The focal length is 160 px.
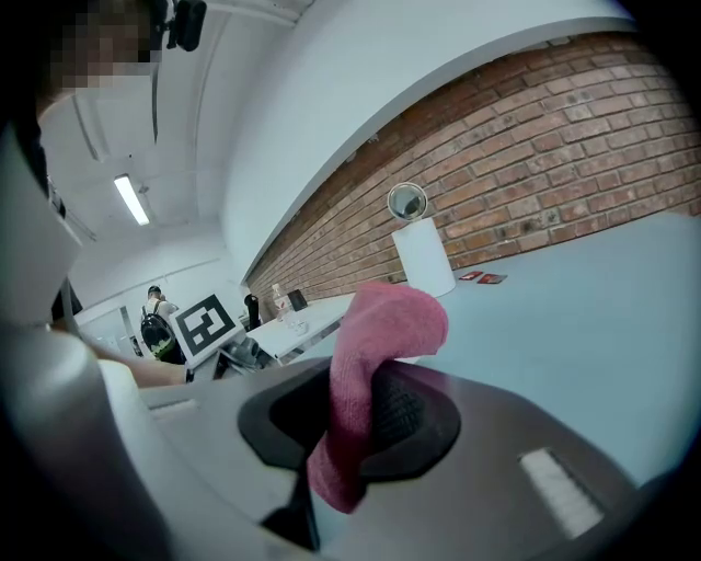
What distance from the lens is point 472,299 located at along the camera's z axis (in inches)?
12.65

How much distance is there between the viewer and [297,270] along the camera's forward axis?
1.443 meters

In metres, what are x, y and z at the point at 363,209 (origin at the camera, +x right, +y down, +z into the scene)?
(0.051, -0.330, 0.804)

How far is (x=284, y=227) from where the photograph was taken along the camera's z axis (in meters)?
1.385

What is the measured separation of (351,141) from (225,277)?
11.930 feet

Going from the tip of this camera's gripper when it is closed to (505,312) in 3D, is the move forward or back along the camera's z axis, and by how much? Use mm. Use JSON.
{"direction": "forward", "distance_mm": 113}

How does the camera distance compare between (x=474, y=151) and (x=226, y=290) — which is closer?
(x=474, y=151)

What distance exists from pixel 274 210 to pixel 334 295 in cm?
79.6

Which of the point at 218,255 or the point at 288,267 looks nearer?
the point at 288,267

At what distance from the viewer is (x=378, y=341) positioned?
84 millimetres

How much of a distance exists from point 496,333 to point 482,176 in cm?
53.4

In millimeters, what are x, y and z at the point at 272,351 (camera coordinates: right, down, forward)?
(-285, 269, 522)

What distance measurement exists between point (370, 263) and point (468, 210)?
20.36 inches

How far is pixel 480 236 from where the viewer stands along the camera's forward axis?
49.8cm

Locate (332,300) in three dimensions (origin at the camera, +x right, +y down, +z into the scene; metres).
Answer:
(-0.135, 0.169, 1.076)

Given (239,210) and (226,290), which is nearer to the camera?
(239,210)

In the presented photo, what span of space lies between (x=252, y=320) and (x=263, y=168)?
2054 mm

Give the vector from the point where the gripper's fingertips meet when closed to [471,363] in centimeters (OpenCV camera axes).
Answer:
(15.6, 5.8, 6.2)

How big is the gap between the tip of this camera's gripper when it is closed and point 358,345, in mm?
30

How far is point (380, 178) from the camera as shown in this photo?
687 mm

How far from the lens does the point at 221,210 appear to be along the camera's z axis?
2612mm

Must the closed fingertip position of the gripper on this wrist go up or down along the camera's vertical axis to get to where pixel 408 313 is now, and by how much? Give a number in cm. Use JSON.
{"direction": "up", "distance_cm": 3.0}

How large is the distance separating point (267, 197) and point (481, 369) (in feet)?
4.954

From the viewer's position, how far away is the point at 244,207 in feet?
5.292

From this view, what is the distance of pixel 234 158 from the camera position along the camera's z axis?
5.037 feet

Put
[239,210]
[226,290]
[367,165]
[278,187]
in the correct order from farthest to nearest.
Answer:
[226,290]
[239,210]
[278,187]
[367,165]

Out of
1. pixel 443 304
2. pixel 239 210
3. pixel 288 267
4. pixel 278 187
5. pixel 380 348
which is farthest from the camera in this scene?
pixel 239 210
